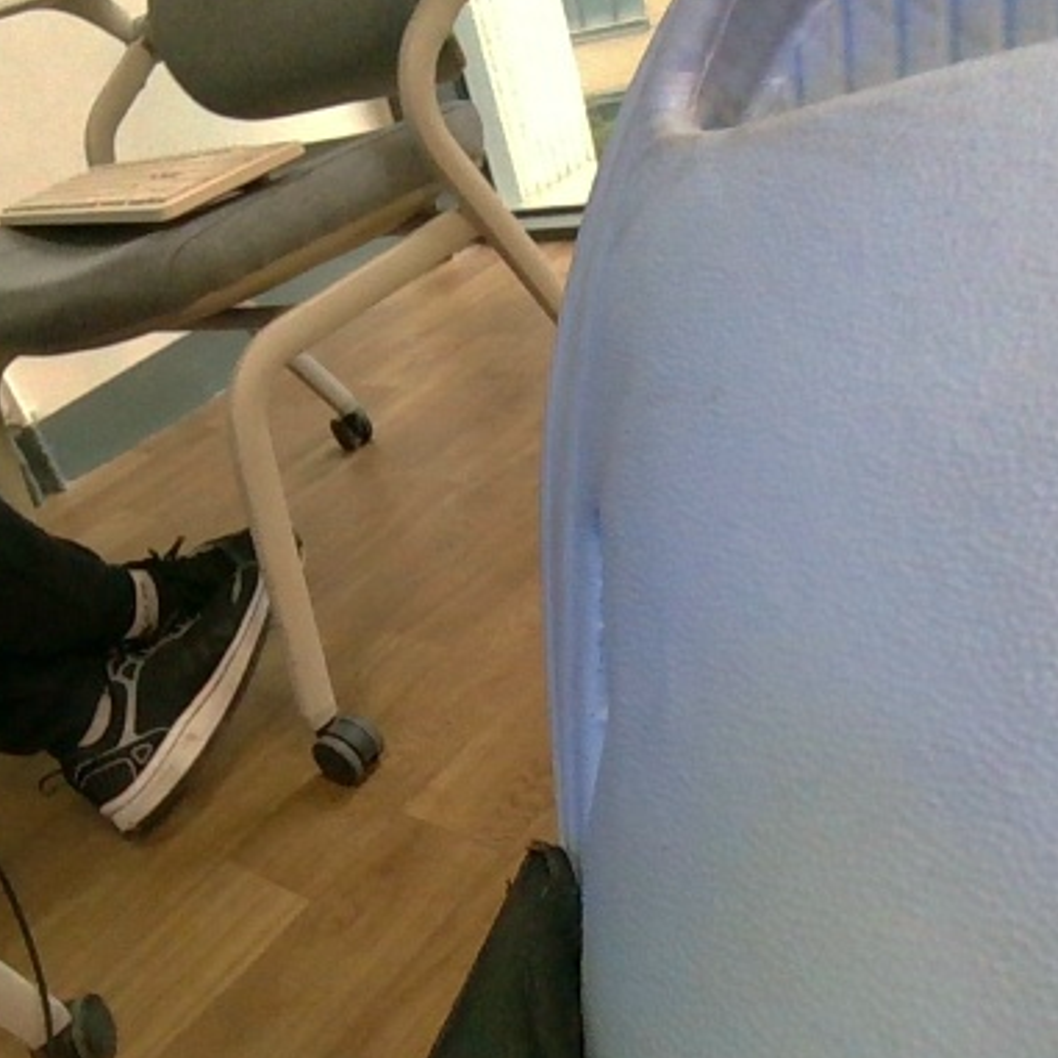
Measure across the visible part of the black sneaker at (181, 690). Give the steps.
Real size: about 9.9 cm
Edges: (121, 650), (222, 717)
Apparent size = sqrt((222 - 121)^2 + (717 - 650)^2) = 121 px
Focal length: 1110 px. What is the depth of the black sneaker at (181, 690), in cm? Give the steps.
Distance from the camera = focal length * real size / apparent size = 1110 * 9.9 / 121 = 90.8 cm
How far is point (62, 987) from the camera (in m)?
0.83
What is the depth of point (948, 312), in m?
0.07
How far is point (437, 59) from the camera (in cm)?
78.7
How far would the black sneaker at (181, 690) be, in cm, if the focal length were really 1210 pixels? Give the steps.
Distance from the camera = focal length * real size / apparent size = 1210 * 9.9 / 121 = 99.0 cm
